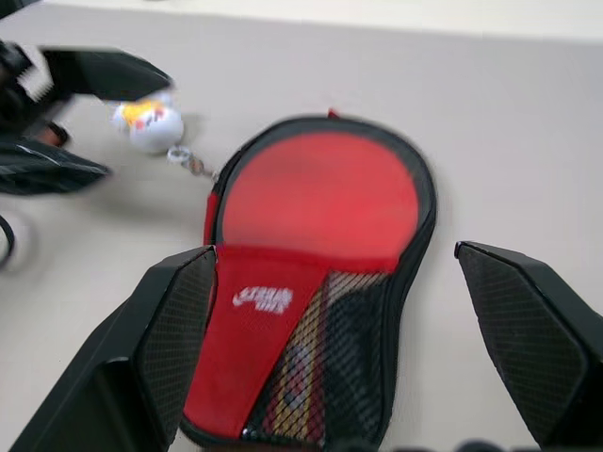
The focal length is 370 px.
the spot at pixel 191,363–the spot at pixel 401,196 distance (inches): 8.9
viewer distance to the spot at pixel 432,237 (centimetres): 28.6
